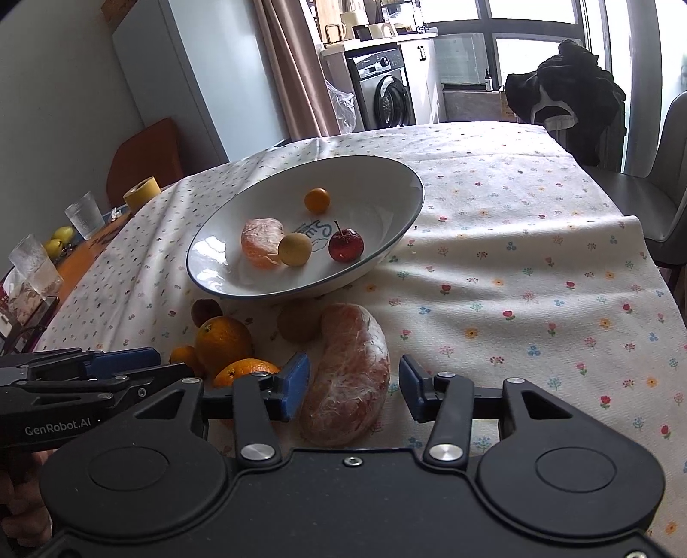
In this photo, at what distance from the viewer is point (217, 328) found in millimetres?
180

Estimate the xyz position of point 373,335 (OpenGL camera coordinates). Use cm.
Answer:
(1.0, -2.5, -15.5)

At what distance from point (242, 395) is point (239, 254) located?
22.1 centimetres

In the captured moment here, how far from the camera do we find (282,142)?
1.188 metres

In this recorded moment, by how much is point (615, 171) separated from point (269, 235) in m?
1.211

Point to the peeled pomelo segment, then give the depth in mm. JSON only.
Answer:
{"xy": [350, 373], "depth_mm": 136}

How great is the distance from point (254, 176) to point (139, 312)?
10.08 inches

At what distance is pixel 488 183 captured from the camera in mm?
286

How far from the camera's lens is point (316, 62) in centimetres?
109.3

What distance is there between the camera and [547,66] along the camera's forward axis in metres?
0.766

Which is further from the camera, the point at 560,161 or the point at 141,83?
the point at 141,83

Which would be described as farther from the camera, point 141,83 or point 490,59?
point 490,59

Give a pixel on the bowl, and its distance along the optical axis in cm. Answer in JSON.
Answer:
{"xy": [386, 249], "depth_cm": 18.9}

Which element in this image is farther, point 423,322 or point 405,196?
point 405,196

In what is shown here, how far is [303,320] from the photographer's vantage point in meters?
0.194

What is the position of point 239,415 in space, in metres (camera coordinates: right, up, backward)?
(-0.028, -0.032, -0.070)

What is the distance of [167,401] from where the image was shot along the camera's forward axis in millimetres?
76

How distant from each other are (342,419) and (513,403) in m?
0.070

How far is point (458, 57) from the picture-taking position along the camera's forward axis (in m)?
2.129
